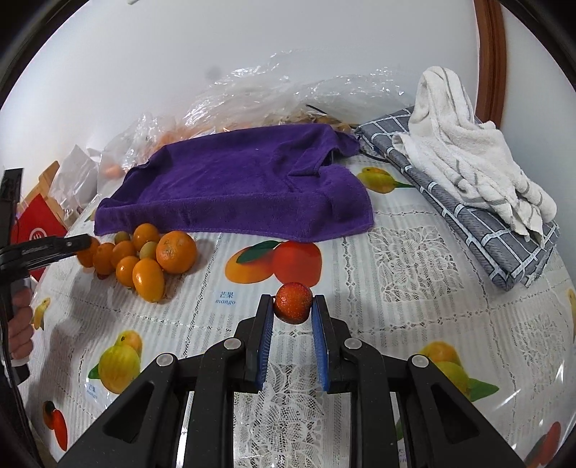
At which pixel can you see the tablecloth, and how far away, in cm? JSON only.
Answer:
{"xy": [396, 259], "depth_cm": 17.4}

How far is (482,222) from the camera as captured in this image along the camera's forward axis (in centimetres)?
15.5

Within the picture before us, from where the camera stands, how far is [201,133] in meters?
0.369

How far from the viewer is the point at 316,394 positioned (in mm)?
113

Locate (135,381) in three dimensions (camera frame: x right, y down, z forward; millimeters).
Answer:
(-51, 45, 49)

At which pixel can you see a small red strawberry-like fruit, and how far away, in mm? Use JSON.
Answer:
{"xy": [293, 301], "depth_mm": 107}

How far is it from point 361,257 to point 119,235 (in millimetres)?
276

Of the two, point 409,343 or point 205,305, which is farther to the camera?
point 205,305

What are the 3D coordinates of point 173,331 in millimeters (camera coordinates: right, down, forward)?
(-95, 69, 149)

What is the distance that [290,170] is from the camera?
27.3 centimetres

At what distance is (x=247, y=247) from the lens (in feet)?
0.662

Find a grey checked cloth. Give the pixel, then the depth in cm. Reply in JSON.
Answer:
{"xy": [469, 224], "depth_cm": 15.9}

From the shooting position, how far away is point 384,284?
160 millimetres

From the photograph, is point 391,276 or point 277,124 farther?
point 277,124

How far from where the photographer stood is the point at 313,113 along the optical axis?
34.6 centimetres

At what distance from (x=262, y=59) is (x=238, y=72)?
2.26 inches

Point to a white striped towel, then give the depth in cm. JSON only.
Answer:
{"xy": [464, 144], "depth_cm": 17.1}

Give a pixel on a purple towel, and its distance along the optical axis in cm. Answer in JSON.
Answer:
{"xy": [238, 187], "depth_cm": 26.4}

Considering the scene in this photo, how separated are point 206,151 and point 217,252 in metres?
0.250

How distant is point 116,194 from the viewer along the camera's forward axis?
261mm

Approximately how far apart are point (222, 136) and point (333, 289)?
0.328 meters

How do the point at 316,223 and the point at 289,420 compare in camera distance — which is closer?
the point at 289,420
